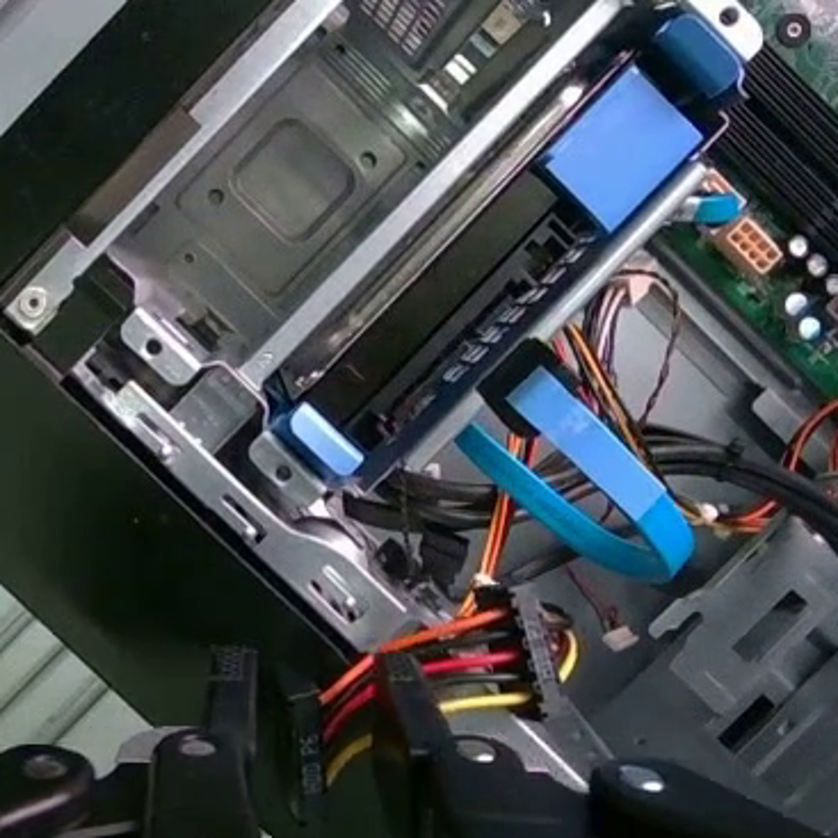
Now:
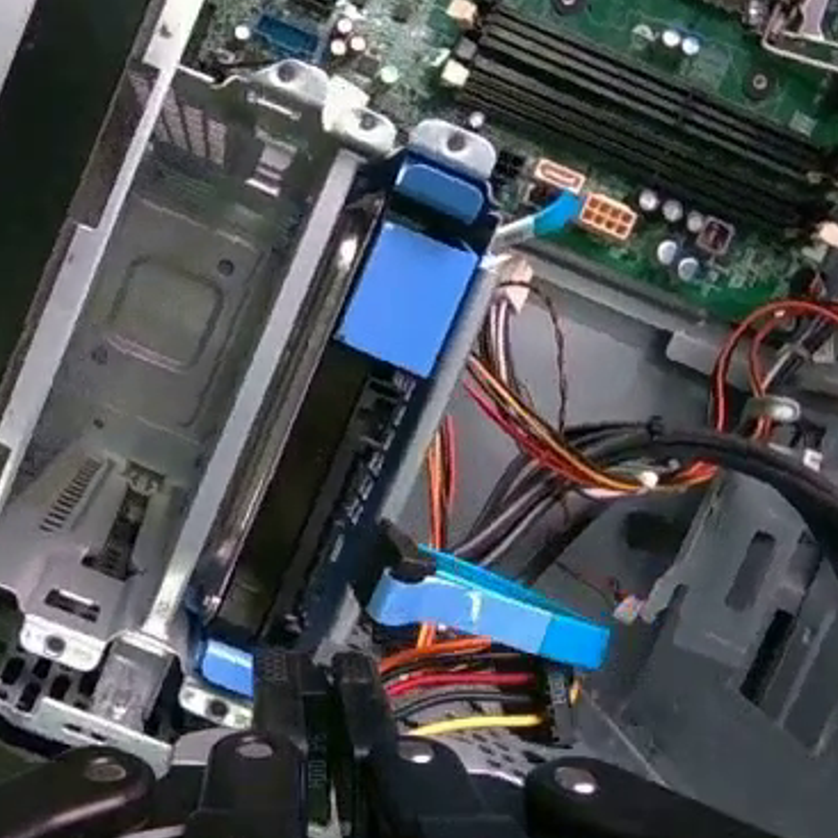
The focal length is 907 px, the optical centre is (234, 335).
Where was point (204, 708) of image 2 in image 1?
[270, 469]
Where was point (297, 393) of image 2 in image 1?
[474, 206]
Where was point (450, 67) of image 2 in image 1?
hidden
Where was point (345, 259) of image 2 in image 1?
[567, 101]
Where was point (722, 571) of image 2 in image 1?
[742, 616]
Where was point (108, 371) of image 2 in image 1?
[218, 214]
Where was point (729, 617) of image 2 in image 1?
[732, 663]
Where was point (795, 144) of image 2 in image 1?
out of view
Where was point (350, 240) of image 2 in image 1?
[575, 87]
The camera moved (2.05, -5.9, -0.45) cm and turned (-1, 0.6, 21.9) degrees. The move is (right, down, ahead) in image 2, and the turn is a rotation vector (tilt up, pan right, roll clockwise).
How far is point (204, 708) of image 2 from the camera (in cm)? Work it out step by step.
Same point in image 1: (270, 469)
Lens distortion: small
With the camera's turn undone = (270, 469) rotated by (1, -0.6, -21.9) degrees = (305, 432)
Shift in y = 432 - 708 = -276 px
Pixels from centre = 432 - 335 = 97 px
Depth = (focal length * move down - pixels from centre * move ahead) / shift = (907 * (-5.9) - 97 * (-0.45)) / (-276) = (-5351.3 - (-43.65)) / (-276) = -5307.65 / (-276) = 19.2 cm
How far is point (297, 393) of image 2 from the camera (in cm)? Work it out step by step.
Same point in image 1: (474, 206)
Lens distortion: small
With the camera's turn undone = (474, 206) rotated by (1, -0.6, -21.9) degrees = (396, 112)
Shift in y = 112 - 393 = -281 px
Pixels from centre = 112 - 335 = -223 px
Depth = (focal length * move down - pixels from centre * move ahead) / shift = (907 * (-5.9) - (-223) * (-0.45)) / (-281) = (-5351.3 - 100.35) / (-281) = -5451.65 / (-281) = 19.4 cm
